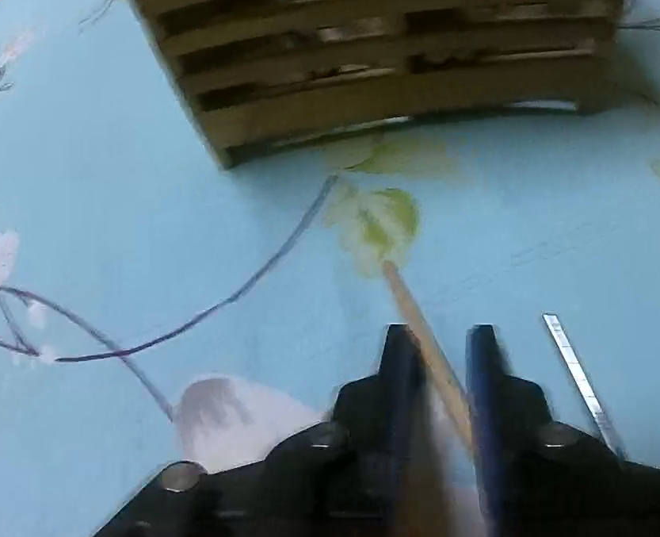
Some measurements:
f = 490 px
> Point to a blue floral tablecloth, then give the depth in millimeters.
(78, 232), 197 millimetres
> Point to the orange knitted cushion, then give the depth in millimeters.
No orange knitted cushion in view
> Depth to the loose metal chopstick, please. I need it in millimeters. Leave out the unit.
135
